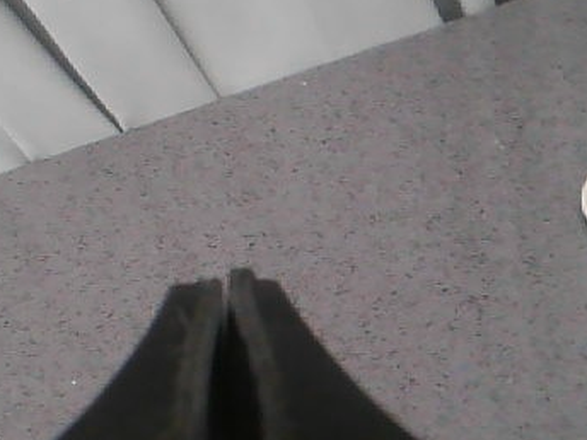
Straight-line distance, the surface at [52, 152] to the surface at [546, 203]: 407 millimeters.
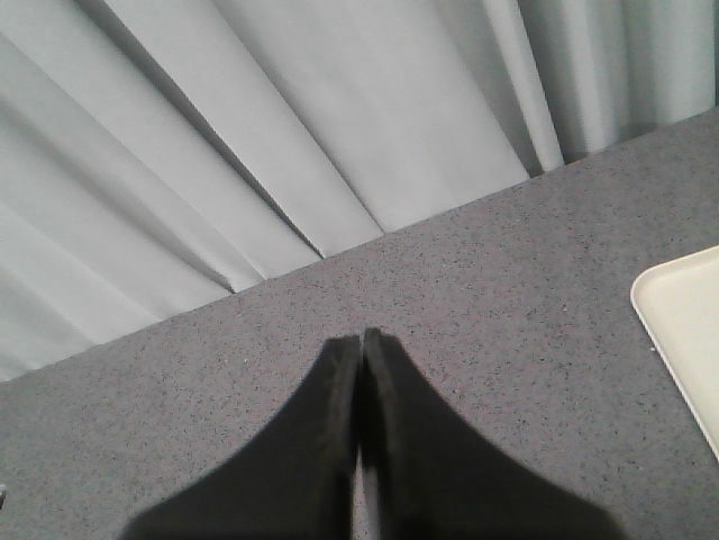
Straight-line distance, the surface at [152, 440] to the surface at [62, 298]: 235 millimeters.
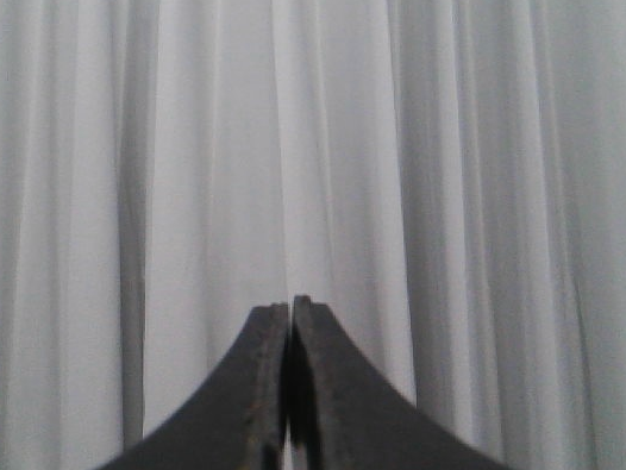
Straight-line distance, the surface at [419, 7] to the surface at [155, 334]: 567 millimeters.
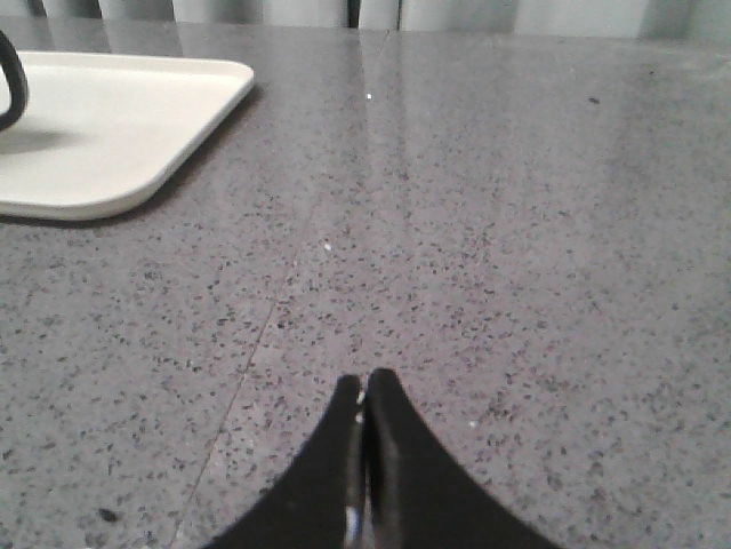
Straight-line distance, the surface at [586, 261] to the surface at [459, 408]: 104 millimeters.
